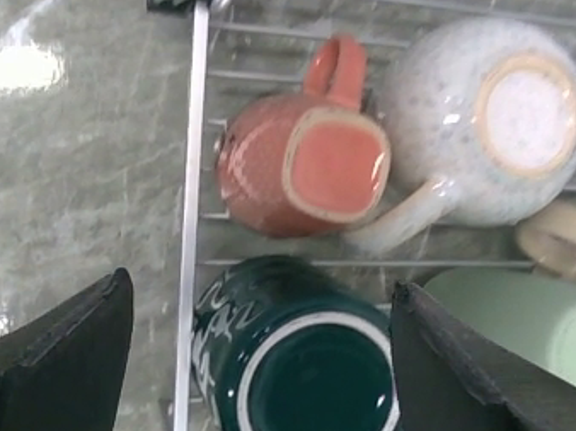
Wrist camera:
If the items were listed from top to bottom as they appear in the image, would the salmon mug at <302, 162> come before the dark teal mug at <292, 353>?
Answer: yes
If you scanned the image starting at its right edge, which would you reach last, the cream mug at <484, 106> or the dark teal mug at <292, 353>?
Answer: the dark teal mug
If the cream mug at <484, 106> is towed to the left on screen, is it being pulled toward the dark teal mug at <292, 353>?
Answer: yes
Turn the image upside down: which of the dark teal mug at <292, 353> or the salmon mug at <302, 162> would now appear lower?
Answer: the salmon mug
